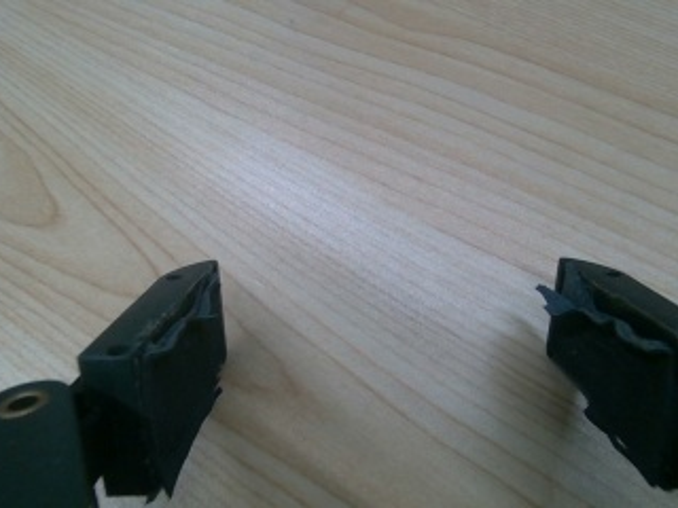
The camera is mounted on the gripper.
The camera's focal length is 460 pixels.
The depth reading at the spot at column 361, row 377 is 4.0 inches.
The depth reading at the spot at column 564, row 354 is 3.6 inches.
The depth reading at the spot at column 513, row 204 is 5.0 inches.
